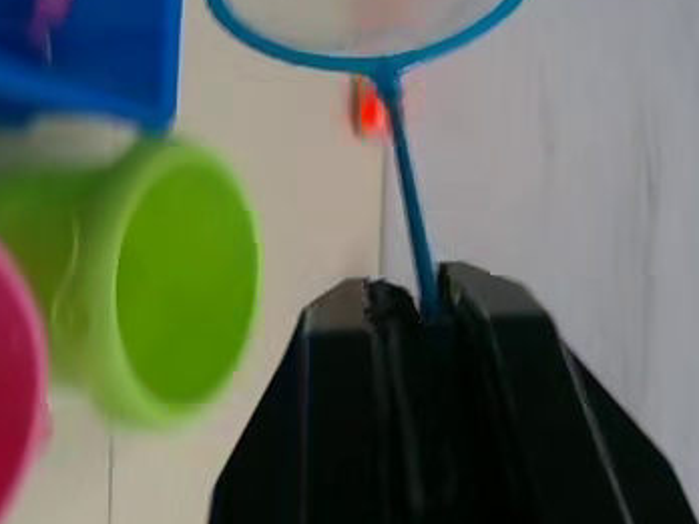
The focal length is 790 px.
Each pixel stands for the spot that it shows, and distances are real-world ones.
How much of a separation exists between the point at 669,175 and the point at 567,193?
0.091 m

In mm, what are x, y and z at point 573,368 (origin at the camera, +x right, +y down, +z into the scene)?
(19, 9, 68)

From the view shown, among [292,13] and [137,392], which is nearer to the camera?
[292,13]

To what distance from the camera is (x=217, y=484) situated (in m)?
0.065

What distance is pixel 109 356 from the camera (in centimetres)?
26.9

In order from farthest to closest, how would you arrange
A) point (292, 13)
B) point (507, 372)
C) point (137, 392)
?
1. point (137, 392)
2. point (292, 13)
3. point (507, 372)

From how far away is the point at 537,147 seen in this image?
28.85 inches

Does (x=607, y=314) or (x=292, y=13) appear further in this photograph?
(x=607, y=314)

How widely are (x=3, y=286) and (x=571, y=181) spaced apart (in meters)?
0.589

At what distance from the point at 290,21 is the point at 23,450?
15.0cm

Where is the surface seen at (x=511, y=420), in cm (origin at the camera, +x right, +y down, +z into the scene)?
(1.3, 1.3, 6.3)

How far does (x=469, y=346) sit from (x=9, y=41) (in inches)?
11.69

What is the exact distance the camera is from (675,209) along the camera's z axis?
27.17 inches

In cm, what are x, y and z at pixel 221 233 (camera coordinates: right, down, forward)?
(-5.4, -1.2, 33.2)

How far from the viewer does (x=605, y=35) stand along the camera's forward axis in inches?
27.70

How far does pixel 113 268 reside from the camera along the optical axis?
0.264 meters

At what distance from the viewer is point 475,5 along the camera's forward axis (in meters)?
0.176

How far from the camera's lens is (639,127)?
0.697 m

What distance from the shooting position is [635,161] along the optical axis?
0.700 meters

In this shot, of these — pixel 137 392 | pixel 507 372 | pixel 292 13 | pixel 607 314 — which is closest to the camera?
pixel 507 372

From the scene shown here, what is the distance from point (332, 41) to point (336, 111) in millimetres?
475

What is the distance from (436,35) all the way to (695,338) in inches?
23.62

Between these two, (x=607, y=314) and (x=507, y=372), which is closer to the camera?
(x=507, y=372)
